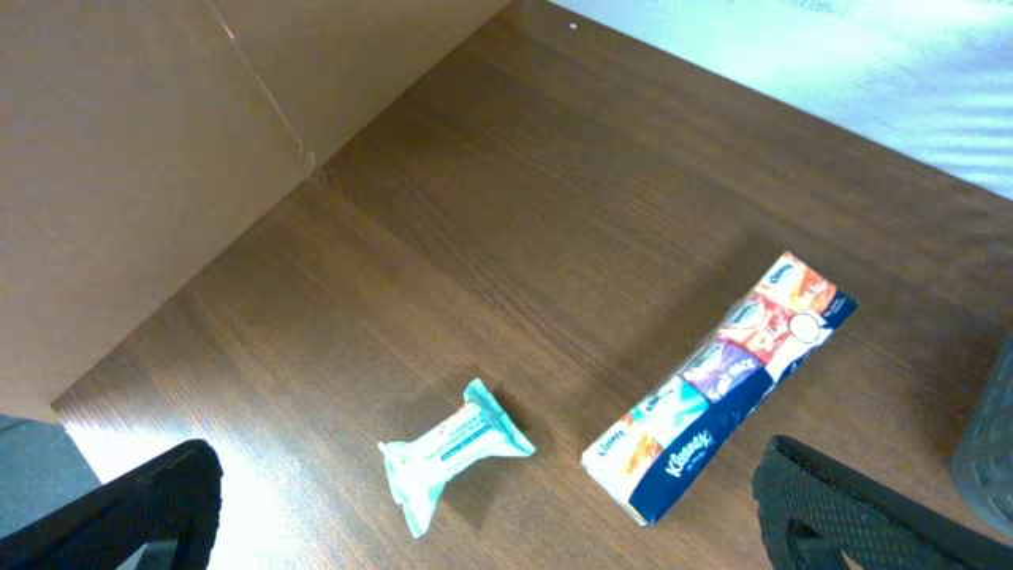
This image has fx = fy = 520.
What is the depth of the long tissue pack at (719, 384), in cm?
40.4
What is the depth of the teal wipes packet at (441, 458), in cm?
43.4
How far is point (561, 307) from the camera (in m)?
0.532
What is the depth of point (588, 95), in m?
0.661
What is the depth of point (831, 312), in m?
0.438
